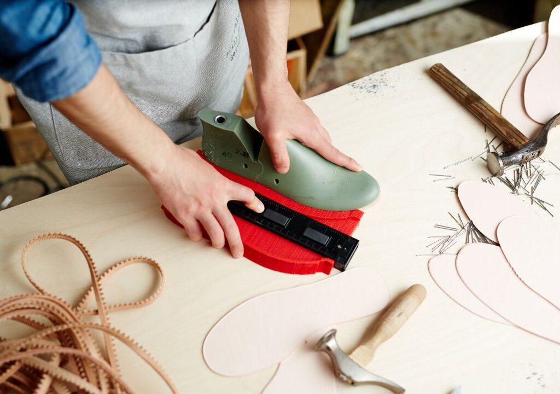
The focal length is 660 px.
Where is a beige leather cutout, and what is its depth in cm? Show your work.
Position in the image: (289, 319)
Edges: (204, 356), (383, 280)
Apparent size = sqrt((383 - 204)^2 + (356 - 280)^2) = 194 px
True size: about 25.1 cm
Distance = focal length * true size / apparent size = 660 * 25.1 / 194 = 85.4 cm
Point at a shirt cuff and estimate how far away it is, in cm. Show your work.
Position in the image: (59, 64)
Edges: (23, 92), (91, 38)
Apparent size = sqrt((91 - 23)^2 + (92 - 38)^2) = 87 px
True size: about 9.6 cm
Distance = focal length * true size / apparent size = 660 * 9.6 / 87 = 72.8 cm
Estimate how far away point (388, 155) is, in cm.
100.1
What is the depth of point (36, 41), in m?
0.71
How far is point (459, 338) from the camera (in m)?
0.84
